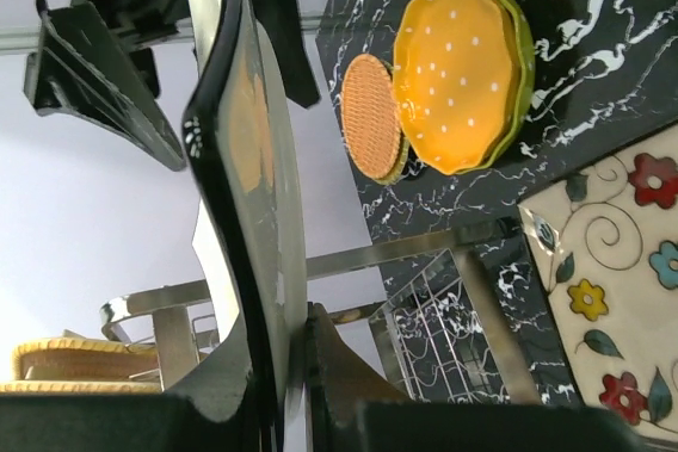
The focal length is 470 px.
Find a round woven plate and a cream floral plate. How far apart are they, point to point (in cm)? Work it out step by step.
Round woven plate: at (369, 105), depth ≈ 70.0 cm
Cream floral plate: at (602, 229), depth ≈ 35.2 cm
Gap across the image ≈ 23.5 cm
Depth gap = 70.0 − 35.2 = 34.8 cm
Straight-line distance = √(gap across the image² + depth gap²) = √(23.5² + 34.8²) = 42.0 cm
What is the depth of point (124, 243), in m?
0.752
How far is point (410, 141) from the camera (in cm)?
56.7
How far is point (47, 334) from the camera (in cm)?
69.4
